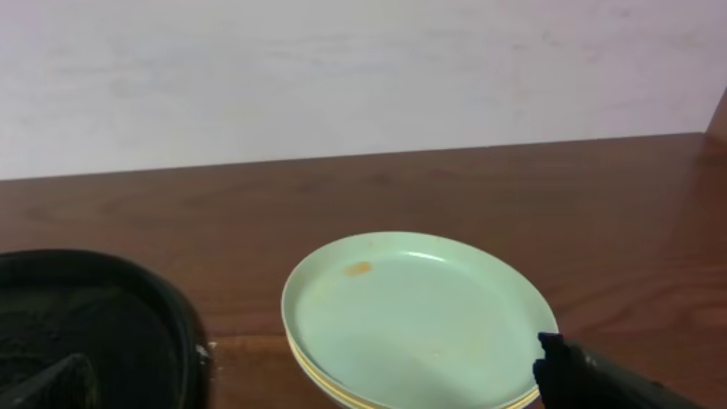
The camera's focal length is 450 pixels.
Question: how much further does the gripper need to advance to be level with the small orange-brown fleck at <354, 265>
Answer: about 0.258 m

Question: Need to know: does aligning with the small orange-brown fleck at <354, 265> require a leftward move of the jaws?
Answer: no

